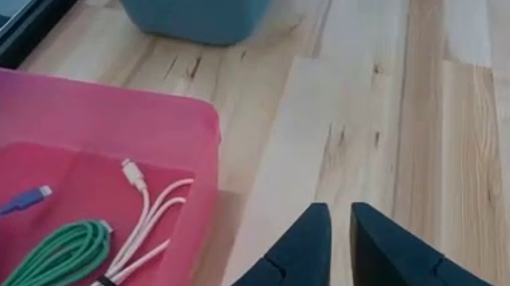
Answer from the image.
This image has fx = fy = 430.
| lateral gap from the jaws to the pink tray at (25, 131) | Left 20.9 cm. |
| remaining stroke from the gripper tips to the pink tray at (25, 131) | 19.6 cm. |
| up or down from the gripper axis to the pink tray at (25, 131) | Down. |
